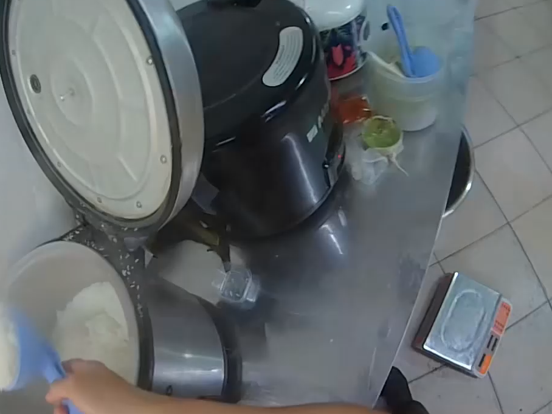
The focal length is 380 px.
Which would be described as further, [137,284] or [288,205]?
[288,205]

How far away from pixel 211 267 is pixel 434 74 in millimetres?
717

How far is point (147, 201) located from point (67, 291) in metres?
0.393

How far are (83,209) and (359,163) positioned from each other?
1.703ft

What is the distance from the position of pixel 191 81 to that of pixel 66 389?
0.924 ft

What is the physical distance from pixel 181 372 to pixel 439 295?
110.5 centimetres

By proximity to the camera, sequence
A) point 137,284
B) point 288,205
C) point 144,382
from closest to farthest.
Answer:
point 144,382
point 137,284
point 288,205

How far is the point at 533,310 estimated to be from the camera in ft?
3.932

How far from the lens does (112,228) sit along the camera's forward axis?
1.484 ft

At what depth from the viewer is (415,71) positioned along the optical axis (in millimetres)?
716

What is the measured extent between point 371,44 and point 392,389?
1.186 meters

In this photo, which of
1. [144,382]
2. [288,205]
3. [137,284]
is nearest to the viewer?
[144,382]

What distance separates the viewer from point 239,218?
2.512 ft

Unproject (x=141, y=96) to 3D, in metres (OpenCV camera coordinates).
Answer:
(-0.117, -0.100, 0.308)

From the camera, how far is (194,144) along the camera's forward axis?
0.313 meters

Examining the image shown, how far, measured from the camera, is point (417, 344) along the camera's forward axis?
4.075 feet

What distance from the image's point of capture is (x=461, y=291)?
127.1cm

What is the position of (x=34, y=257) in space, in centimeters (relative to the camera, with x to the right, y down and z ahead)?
(-44.0, 9.0, 58.0)

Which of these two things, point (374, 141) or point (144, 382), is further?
point (374, 141)

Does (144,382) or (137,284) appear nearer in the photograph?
(144,382)

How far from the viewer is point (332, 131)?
26.60 inches

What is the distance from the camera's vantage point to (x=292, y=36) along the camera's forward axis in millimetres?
521

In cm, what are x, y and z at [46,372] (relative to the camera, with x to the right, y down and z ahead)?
(-23.8, 17.3, 31.0)
